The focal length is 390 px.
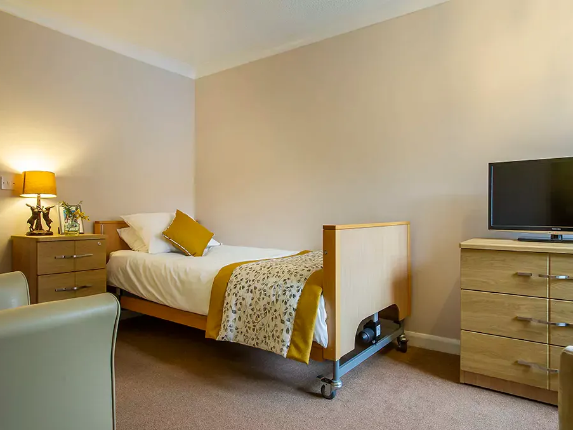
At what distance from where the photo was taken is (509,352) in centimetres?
205

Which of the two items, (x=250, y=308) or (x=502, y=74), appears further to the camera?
(x=502, y=74)

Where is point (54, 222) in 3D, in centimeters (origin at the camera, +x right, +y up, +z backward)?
(-188, -6, -307)

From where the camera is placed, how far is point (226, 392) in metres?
2.07

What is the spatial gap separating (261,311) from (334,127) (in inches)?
69.0

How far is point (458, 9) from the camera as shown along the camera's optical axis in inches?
105

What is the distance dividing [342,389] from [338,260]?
747mm

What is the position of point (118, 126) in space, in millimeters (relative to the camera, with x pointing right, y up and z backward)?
(-1562, 828, -3551)

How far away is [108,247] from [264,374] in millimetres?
1904

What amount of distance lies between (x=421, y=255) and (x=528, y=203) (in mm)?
770

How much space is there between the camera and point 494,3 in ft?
8.34

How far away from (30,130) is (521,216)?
3.49 meters

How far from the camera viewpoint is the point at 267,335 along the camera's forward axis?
6.76ft

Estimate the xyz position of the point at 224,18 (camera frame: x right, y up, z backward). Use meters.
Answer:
(-0.49, 1.56, -3.05)

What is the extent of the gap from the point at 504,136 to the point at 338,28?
1.54m

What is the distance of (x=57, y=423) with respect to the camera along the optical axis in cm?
98

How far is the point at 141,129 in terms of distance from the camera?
3.73m

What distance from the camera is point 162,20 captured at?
3069 mm

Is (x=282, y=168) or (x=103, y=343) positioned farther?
(x=282, y=168)

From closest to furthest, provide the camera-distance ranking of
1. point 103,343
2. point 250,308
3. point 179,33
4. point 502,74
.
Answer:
point 103,343, point 250,308, point 502,74, point 179,33

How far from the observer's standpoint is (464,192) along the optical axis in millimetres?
2657

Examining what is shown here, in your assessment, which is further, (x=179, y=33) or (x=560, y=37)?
(x=179, y=33)

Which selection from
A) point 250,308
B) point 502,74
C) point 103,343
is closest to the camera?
point 103,343
